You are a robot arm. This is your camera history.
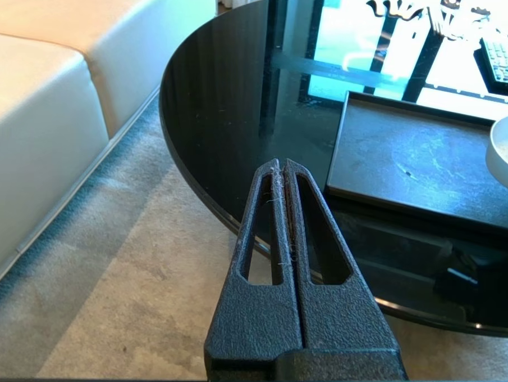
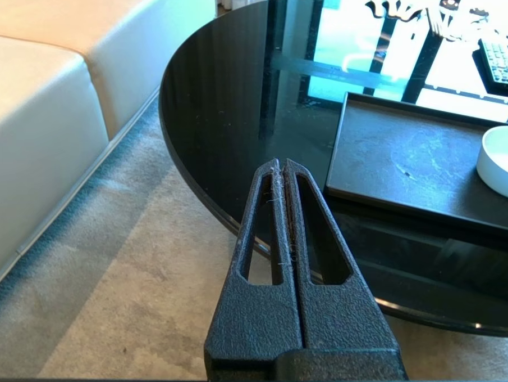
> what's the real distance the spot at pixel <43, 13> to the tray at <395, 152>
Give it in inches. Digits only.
35.6
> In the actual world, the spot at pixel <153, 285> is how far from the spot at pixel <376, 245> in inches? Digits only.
23.5
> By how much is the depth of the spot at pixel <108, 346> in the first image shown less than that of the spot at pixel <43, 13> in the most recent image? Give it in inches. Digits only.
5.5
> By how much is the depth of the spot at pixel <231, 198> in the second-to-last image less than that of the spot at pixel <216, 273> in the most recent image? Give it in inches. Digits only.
16.6
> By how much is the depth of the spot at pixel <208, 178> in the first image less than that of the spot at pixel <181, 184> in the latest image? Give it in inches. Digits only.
23.3
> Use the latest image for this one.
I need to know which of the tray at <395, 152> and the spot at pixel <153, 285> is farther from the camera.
spot at pixel <153, 285>
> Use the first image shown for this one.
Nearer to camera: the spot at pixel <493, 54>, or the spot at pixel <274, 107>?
spot at pixel <274, 107>
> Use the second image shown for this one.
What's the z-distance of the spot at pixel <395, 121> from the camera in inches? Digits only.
24.0
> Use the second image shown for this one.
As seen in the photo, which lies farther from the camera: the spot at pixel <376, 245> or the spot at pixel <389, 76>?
spot at pixel <389, 76>
